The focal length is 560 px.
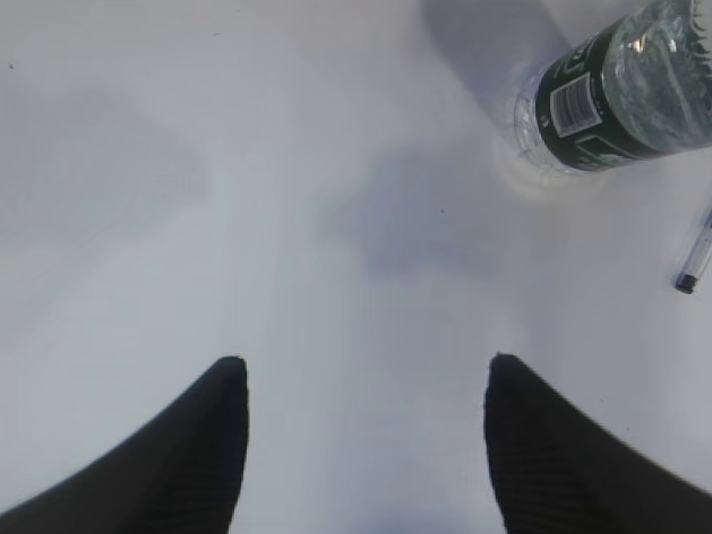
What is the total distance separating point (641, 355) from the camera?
304mm

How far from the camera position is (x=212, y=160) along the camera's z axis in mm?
256

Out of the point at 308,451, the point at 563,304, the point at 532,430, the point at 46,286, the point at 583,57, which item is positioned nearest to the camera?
the point at 532,430

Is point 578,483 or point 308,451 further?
point 308,451

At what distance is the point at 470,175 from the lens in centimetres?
28.1

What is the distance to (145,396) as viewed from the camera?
255 mm

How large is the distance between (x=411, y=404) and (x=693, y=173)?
0.200 metres

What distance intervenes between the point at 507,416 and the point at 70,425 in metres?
0.214

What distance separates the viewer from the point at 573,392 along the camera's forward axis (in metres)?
0.297

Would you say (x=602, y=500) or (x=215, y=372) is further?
(x=215, y=372)

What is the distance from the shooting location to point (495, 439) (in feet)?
0.373

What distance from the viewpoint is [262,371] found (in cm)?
26.4

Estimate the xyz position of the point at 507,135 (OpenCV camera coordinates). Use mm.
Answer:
(78, -68, 284)

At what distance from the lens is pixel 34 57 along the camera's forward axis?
24.0 cm

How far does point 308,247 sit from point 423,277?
60 mm

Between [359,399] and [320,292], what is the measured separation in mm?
56

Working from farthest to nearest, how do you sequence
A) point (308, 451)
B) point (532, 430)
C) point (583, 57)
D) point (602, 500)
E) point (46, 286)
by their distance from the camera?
point (308, 451)
point (46, 286)
point (583, 57)
point (532, 430)
point (602, 500)

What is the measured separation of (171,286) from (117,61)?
0.103 meters

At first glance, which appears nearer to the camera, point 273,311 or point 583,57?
point 583,57

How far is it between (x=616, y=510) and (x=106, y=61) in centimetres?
25.6

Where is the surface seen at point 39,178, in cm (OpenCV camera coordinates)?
(-13.7, -3.9, 24.2)

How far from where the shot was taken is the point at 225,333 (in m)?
0.260

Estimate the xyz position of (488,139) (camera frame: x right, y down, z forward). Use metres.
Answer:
(0.067, -0.065, 0.282)
